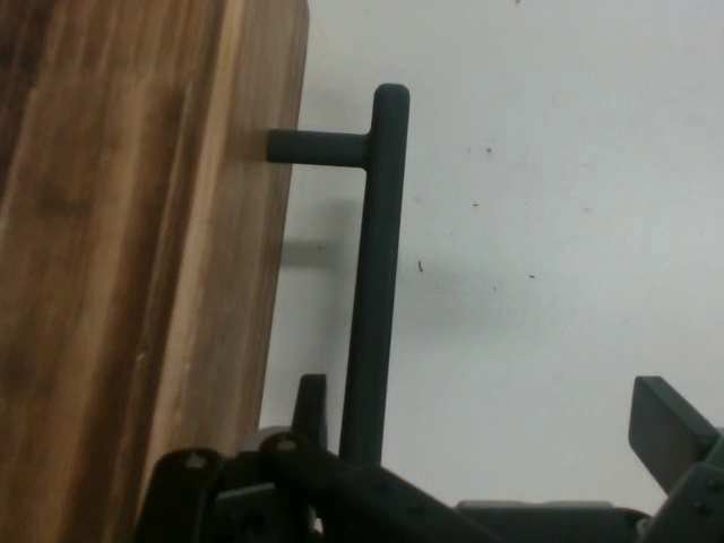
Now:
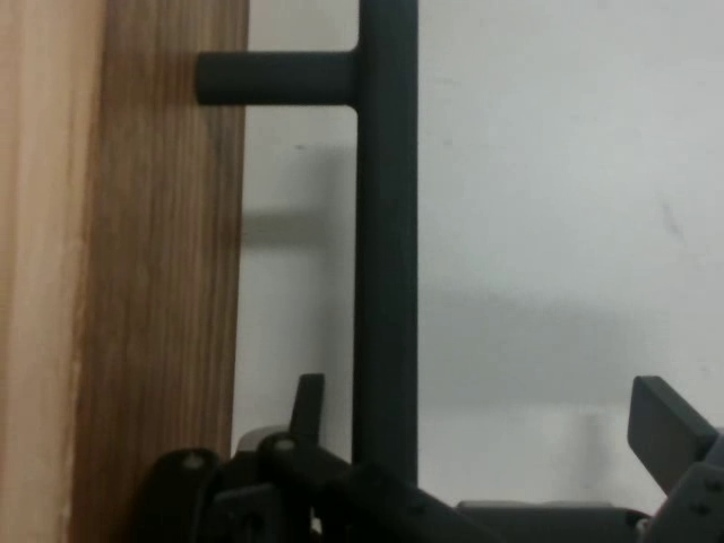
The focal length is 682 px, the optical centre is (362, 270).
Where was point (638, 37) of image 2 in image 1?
out of view
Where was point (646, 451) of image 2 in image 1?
on the gripper
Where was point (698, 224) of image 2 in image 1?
out of view
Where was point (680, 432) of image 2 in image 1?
on the gripper
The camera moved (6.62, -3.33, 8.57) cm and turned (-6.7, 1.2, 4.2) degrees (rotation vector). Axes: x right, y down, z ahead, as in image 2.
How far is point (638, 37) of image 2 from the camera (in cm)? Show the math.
Match in image 1: out of view, so can't triangulate
Depth by eye: about 24.2 cm
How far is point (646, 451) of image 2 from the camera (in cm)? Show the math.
Match in image 1: it moves with the camera, so can't triangulate
Depth by eye: about 16.5 cm
